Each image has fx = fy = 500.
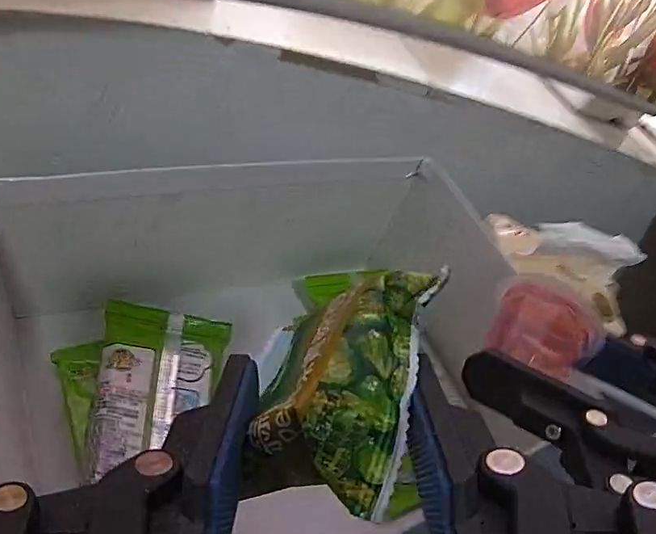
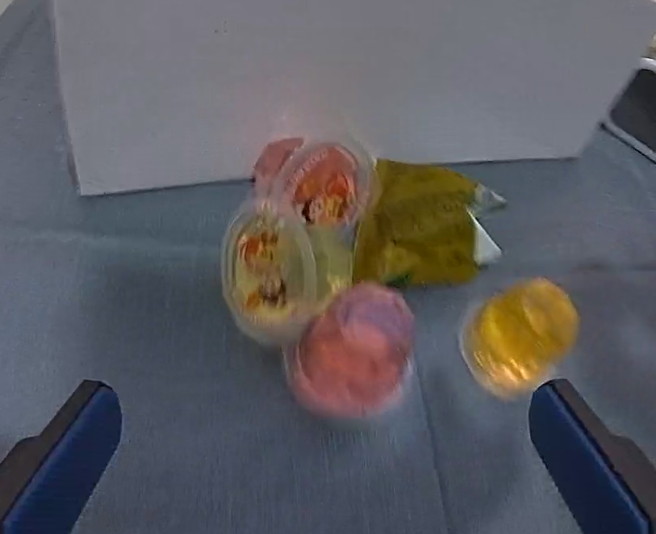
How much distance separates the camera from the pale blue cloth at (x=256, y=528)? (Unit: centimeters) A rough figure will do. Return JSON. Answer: {"answer_cm": 13}
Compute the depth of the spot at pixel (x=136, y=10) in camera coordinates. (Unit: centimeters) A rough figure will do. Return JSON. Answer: {"answer_cm": 13}
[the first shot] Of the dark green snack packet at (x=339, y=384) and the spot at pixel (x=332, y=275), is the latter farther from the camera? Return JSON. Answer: {"answer": true}
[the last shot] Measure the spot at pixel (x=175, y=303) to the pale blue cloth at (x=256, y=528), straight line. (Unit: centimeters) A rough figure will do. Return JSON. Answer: {"answer_cm": 8}
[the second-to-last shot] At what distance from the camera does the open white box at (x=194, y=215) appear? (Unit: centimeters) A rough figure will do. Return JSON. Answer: {"answer_cm": 28}
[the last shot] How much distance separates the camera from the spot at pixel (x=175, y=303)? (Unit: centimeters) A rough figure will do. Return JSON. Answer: {"answer_cm": 17}
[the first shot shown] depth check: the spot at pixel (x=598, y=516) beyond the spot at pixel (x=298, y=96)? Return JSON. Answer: {"answer": false}
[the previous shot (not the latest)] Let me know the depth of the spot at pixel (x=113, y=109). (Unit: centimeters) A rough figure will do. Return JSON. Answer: {"answer_cm": 37}
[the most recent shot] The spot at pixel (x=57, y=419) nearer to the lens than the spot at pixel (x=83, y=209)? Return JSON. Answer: {"answer": true}
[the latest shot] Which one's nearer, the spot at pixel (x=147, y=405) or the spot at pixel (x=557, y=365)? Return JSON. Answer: {"answer": "spot at pixel (x=147, y=405)"}
